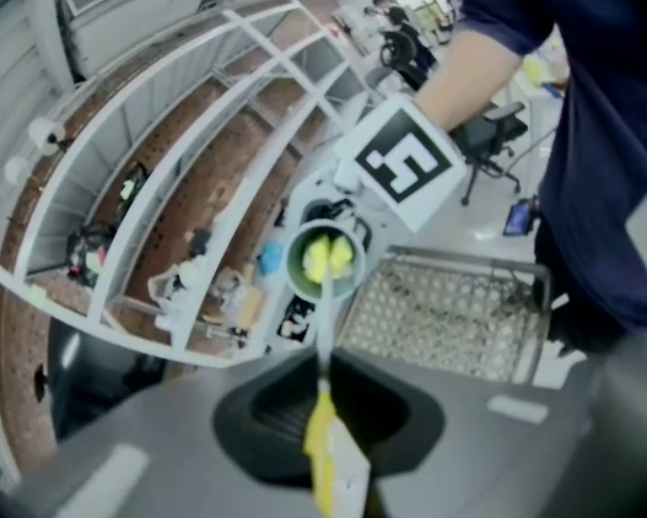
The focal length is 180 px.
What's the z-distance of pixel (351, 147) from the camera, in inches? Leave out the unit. 4.7
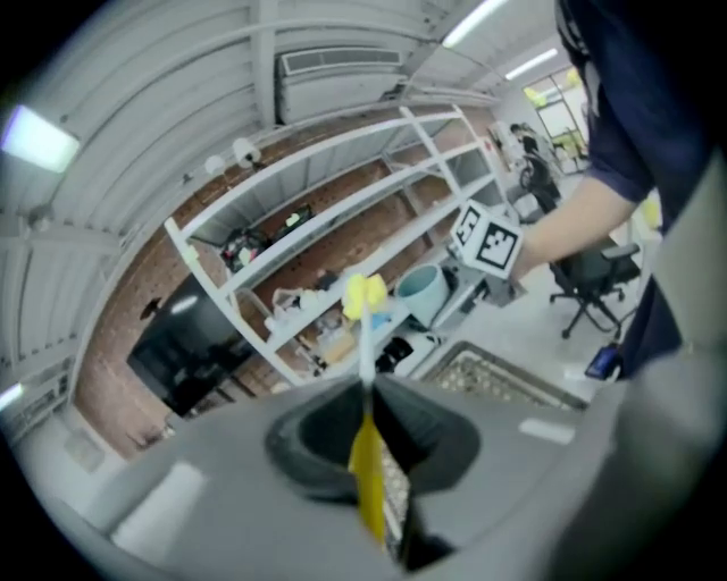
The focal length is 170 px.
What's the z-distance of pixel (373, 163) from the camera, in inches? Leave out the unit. 64.5
